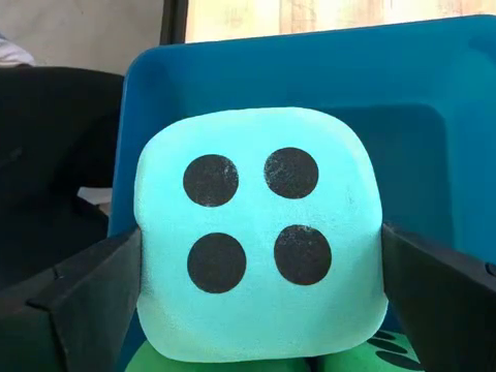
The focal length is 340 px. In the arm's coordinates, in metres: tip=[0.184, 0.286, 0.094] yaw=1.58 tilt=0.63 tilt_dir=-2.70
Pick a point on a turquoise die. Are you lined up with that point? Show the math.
Turquoise die: at (258, 205)
Going straight down, the gripper lands at: (267, 241)
Error right in the picture ≈ 0.000 m
Error up in the picture ≈ 0.010 m
Picture right, in the arm's axes = (cos(yaw), sin(yaw)) = (cos(1.58), sin(1.58)) = (-0.009, 1.000)
Picture up, in the arm's axes = (-sin(yaw), cos(yaw)) = (-1.000, -0.009)
Move = error right × picture right + error up × picture up = 0.000 × (-0.009, 1.000) + 0.010 × (-1.000, -0.009) = (-0.010, 0.000) m
Target = tip + move = (0.184, 0.286) + (-0.010, 0.000) = (0.174, 0.286) m
Length of the move = √((-0.010)² + 0.000²) = 0.010 m
Lined up (within 0.02 m)? 0.010 < 0.02, so yes
